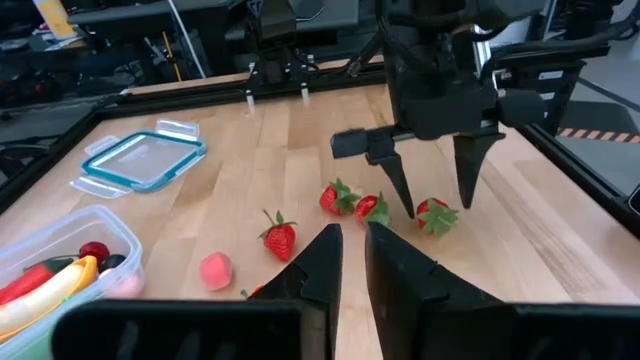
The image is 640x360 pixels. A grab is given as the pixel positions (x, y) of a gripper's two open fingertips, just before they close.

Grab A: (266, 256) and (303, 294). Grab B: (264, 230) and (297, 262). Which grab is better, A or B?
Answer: B

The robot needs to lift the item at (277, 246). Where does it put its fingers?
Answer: [[254, 251], [306, 236]]

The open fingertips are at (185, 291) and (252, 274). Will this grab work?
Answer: Yes

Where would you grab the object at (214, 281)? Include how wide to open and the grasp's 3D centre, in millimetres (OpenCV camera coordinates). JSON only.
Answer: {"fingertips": [[193, 291], [244, 264]], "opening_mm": 50, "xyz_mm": [-96, 87, 298]}

